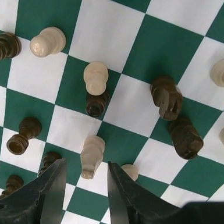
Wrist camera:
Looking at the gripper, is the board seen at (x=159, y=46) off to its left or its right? right
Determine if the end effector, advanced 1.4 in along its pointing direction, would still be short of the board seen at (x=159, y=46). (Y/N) Y
